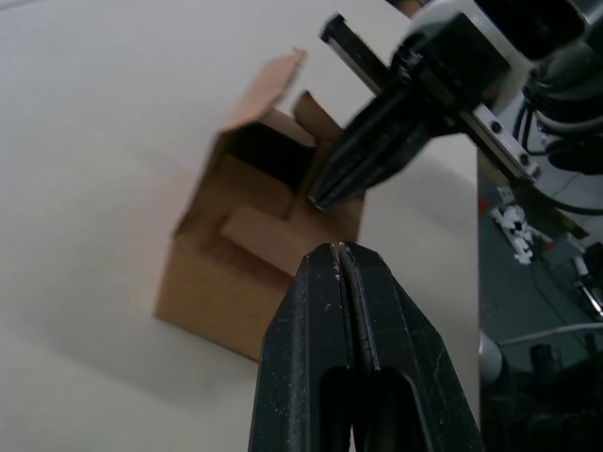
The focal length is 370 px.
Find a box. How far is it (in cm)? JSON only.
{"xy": [248, 228], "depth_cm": 14.3}
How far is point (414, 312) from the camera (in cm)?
6.7
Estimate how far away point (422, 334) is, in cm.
6.4
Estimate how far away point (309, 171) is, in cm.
16.7
